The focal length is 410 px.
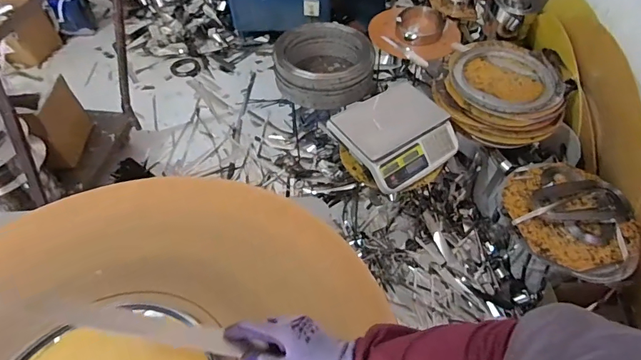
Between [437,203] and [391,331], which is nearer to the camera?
[391,331]

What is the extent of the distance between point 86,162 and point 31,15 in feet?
3.626

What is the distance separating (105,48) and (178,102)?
0.745 meters

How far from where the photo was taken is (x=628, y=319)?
3.883ft

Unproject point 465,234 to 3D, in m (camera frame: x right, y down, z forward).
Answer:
(0.593, 0.220, 1.618)

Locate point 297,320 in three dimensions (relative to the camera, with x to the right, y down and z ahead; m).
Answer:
(-0.026, 0.173, 0.522)

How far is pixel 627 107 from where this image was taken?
3.670ft

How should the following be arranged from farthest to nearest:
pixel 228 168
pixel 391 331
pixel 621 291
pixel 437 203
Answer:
pixel 228 168 > pixel 437 203 > pixel 621 291 > pixel 391 331

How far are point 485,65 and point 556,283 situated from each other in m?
0.814

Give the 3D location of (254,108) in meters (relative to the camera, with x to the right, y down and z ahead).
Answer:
(-0.325, -0.366, 2.140)

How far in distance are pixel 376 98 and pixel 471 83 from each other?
14.78 inches

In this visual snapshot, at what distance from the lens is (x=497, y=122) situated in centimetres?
135.4

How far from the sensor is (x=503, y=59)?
152.9 centimetres

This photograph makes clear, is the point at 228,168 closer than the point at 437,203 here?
No

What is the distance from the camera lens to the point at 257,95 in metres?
2.195

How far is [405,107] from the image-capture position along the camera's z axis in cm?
133.3

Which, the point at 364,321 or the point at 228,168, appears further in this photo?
the point at 228,168

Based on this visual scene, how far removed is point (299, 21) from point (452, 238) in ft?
5.267

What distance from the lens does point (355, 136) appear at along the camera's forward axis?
1.236m

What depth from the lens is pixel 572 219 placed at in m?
1.134

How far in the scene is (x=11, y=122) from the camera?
1.100 meters

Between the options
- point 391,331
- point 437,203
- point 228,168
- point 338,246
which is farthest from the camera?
point 228,168

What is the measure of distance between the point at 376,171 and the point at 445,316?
0.606 metres
